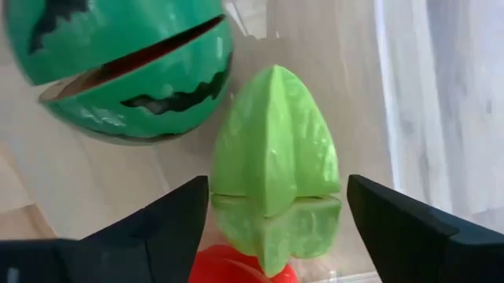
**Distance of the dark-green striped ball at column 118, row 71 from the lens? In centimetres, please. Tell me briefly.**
Roughly 6.4 centimetres from the viewpoint.

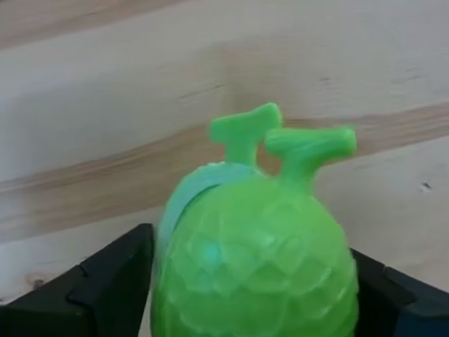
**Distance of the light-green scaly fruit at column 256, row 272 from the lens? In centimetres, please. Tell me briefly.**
Roughly 6.2 centimetres from the viewpoint.

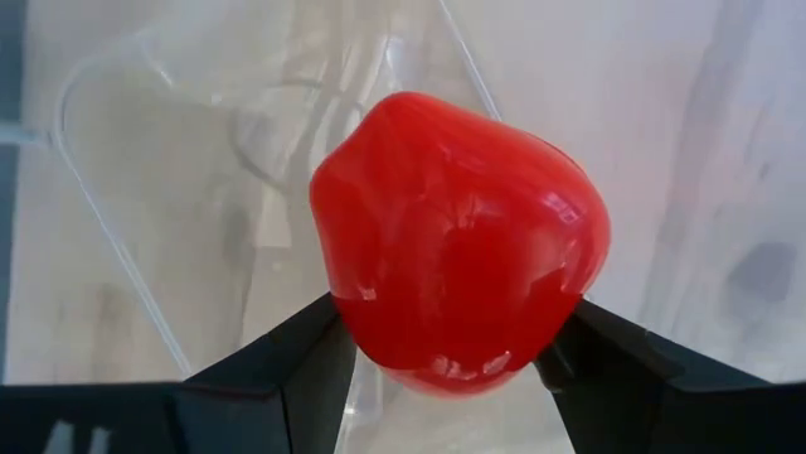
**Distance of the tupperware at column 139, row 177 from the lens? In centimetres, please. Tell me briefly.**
Roughly 13.9 centimetres from the viewpoint.

